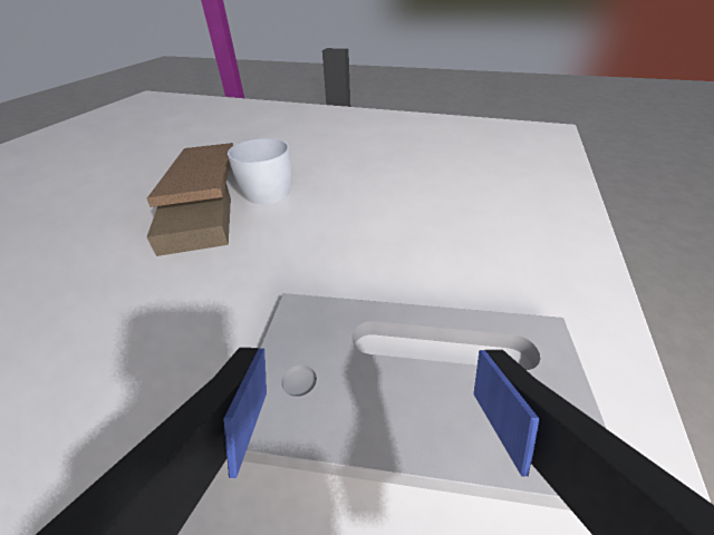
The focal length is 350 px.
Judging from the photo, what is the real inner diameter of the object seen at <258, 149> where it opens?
2.5 inches
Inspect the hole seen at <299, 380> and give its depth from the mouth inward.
0.2 inches
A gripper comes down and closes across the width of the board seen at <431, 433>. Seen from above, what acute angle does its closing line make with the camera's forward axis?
8°
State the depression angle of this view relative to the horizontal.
41°
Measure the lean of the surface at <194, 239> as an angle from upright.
0°
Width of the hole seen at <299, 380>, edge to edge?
0.8 inches
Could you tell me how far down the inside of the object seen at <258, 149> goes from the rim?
2.0 inches
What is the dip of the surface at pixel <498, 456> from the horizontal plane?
0°
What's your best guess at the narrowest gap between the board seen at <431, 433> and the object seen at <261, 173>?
6.4 inches
